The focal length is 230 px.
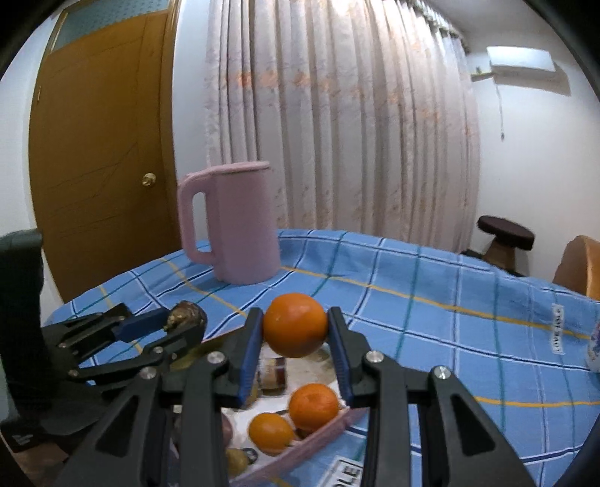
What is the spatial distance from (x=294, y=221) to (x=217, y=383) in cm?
109.4

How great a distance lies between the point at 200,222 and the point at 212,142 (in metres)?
0.390

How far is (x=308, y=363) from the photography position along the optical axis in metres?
0.243

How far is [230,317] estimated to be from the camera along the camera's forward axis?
1.048 ft

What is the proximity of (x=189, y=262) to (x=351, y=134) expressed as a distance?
106.3 cm

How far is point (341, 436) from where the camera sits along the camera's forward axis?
156mm

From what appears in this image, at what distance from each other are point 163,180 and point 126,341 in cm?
96.4

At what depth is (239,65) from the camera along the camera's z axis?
71.1 cm

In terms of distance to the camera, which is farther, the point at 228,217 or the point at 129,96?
the point at 129,96

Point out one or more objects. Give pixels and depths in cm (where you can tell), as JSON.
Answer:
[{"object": "white cup", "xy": [594, 348]}, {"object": "brown fruit", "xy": [188, 317], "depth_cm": 16.8}, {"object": "stool", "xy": [504, 234]}]

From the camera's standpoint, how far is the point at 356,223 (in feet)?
4.196

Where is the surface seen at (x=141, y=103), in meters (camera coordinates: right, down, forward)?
(-0.665, -0.676, 0.675)

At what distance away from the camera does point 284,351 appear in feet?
0.345

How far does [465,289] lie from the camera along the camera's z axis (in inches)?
11.48

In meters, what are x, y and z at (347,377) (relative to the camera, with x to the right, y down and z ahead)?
(0.018, 0.041, 0.069)

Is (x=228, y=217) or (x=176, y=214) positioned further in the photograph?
(x=176, y=214)

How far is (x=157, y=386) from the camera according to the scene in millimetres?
56

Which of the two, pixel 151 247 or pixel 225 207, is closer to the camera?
pixel 225 207
